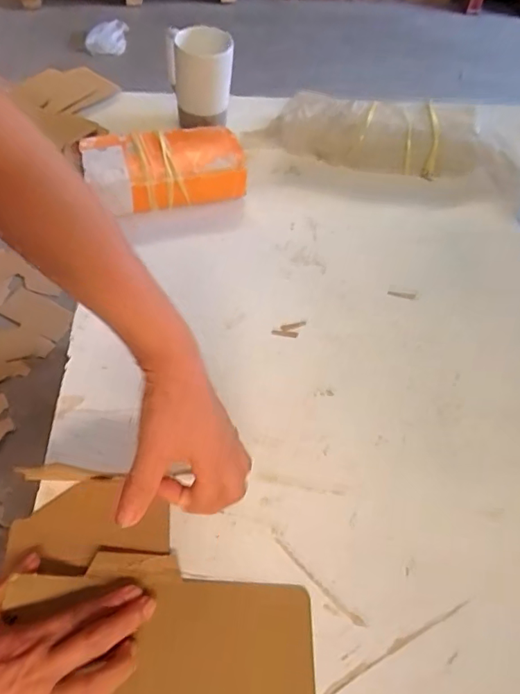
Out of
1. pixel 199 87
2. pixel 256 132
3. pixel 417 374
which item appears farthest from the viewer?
pixel 256 132

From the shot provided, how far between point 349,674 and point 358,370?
290mm

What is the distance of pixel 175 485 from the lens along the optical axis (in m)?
0.387

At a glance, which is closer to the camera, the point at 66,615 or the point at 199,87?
the point at 66,615

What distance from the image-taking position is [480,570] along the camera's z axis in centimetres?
45.3

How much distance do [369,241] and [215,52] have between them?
340mm

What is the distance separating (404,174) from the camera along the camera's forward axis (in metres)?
0.805

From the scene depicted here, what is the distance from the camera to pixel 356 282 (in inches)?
25.39

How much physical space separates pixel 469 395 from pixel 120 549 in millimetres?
394

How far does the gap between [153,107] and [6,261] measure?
1077 millimetres

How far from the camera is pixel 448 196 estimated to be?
79.1 cm

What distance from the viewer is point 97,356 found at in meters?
0.528

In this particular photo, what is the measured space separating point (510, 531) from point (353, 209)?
468mm

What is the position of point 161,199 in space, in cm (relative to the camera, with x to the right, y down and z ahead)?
(-13.5, -20.3, 67.2)

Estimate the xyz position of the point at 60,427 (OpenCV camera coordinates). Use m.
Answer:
(-0.202, 0.081, 0.496)

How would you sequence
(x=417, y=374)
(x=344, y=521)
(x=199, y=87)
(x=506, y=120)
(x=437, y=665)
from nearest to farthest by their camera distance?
(x=437, y=665)
(x=344, y=521)
(x=417, y=374)
(x=199, y=87)
(x=506, y=120)

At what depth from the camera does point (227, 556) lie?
0.445 meters

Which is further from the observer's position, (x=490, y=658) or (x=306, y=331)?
(x=306, y=331)

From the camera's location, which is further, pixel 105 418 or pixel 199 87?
pixel 199 87

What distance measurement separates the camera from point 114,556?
422mm

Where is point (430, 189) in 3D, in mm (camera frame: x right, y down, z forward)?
(271, -252, 796)

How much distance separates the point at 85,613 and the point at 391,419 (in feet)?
1.111

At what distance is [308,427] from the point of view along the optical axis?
0.527 m
